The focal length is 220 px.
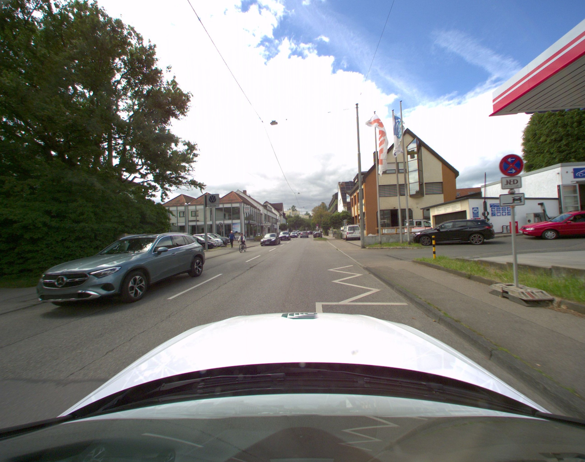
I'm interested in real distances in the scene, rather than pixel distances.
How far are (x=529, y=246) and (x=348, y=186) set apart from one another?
131 feet

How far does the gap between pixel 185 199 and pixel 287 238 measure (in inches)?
820

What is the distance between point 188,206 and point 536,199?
43.0m

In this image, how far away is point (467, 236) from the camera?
1319cm

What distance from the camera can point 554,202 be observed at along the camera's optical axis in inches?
613

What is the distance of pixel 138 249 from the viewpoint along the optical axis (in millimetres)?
7342

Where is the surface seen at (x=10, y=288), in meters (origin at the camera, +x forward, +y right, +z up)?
(6.93, -9.06, -1.84)

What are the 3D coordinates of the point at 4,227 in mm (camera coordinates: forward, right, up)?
(7323, -9778, 89)

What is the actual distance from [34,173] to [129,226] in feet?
13.3

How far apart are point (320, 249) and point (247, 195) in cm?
4428

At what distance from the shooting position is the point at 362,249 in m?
15.8

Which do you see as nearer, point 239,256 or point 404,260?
point 404,260

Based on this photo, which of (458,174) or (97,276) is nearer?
(97,276)

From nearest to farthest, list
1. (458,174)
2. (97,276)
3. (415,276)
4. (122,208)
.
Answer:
(97,276) → (415,276) → (122,208) → (458,174)

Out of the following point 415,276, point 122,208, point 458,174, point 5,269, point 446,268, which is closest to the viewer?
point 415,276

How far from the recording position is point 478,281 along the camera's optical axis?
527cm

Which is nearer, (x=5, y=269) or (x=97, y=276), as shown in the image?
(x=97, y=276)

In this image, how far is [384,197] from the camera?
2739cm

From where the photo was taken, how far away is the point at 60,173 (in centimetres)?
1060

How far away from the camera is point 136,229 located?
1113cm

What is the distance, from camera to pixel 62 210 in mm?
9054

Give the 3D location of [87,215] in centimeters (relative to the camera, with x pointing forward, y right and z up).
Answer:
(921, -882, 61)

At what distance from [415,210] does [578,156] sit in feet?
52.0
